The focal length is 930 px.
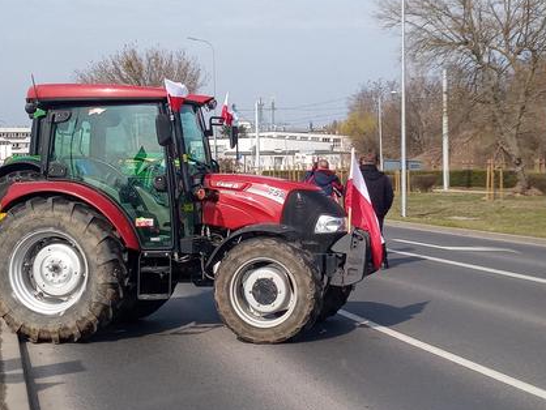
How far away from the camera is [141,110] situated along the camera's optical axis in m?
9.31

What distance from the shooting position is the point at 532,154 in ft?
166

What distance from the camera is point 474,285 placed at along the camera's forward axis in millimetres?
13005

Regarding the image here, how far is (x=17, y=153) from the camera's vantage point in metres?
18.0

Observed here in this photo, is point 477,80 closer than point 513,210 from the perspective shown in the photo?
No

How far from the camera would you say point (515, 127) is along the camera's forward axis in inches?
1698

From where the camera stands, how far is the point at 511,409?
6437mm

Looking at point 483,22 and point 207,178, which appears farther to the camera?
point 483,22

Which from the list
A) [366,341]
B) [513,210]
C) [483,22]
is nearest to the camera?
[366,341]

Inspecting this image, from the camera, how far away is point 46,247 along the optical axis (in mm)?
9125

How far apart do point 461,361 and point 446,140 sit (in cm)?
3950

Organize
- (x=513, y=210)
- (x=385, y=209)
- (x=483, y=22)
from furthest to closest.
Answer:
1. (x=483, y=22)
2. (x=513, y=210)
3. (x=385, y=209)

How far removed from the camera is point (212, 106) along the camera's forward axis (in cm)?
1044

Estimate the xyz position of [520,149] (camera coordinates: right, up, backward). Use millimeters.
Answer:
(11857, 2654, -44222)

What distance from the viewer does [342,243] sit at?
8.97 m

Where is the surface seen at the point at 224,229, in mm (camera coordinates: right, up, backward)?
(-488, -240, -9334)

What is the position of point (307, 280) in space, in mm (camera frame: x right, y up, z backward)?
(315, -681, -8492)

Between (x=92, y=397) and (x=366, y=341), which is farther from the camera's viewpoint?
(x=366, y=341)

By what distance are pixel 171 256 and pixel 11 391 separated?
2401mm

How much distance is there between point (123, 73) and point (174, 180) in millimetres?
37923

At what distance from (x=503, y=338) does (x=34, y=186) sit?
4792mm

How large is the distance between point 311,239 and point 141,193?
1757 mm

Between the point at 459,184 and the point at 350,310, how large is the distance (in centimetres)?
4958
